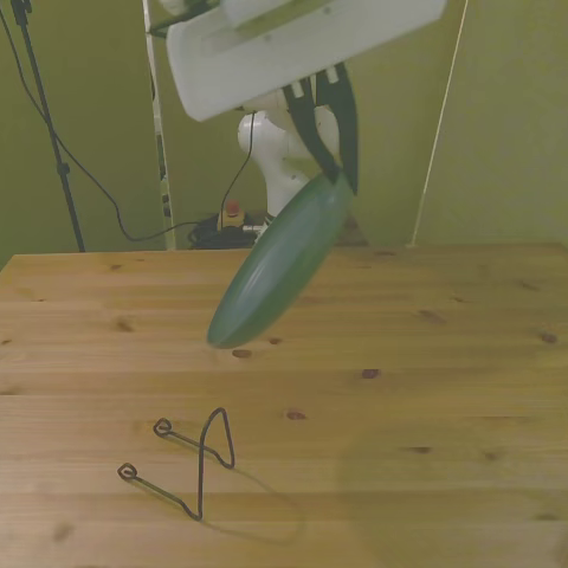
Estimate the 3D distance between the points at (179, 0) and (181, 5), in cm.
0.4
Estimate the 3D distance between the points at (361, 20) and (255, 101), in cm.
45.9
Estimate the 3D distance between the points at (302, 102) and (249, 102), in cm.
44.6
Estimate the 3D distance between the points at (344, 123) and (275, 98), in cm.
44.0
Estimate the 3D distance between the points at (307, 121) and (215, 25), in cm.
9.7
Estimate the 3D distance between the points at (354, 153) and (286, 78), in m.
0.077
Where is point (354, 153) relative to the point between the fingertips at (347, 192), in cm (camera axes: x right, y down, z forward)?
-0.1, -2.6, -2.2
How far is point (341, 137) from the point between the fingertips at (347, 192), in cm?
4.6
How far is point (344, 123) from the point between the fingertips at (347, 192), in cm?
5.6
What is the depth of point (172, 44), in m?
0.339
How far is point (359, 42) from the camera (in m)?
0.327
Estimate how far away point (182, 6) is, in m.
0.327
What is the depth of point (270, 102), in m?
0.764
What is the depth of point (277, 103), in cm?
76.9
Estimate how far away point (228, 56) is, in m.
0.342
